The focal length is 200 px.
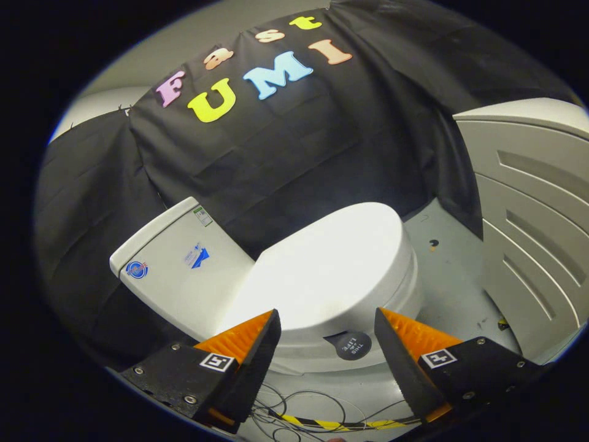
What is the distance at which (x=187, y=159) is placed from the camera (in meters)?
1.08

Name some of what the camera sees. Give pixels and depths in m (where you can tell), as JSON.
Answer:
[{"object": "white ribbed panel", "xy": [538, 227]}, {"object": "bowl", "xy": [404, 288]}, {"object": "white tank", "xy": [177, 270], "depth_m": 0.396}, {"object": "grey floor", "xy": [453, 288], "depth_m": 0.499}, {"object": "yellow-black striped tape", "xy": [335, 425]}]

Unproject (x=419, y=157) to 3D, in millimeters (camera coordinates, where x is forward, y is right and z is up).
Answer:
(909, 672, 421)

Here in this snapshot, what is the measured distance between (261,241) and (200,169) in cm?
63.2

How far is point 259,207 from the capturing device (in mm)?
1124

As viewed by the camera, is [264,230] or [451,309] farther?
[264,230]

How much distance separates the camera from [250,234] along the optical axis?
46.68 inches

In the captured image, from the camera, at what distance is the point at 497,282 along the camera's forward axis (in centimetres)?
28.4

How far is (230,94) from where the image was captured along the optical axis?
953 mm

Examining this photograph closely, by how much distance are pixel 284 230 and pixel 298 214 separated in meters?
0.14

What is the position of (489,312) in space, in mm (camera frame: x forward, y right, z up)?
(319, 573, -321)

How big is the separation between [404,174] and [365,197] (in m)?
0.27

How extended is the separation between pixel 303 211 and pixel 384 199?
452 millimetres

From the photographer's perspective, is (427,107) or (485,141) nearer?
(485,141)

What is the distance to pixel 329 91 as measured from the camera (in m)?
0.85

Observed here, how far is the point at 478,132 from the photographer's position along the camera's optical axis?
0.573ft

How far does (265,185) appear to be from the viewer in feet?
3.54

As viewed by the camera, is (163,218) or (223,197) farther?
(223,197)
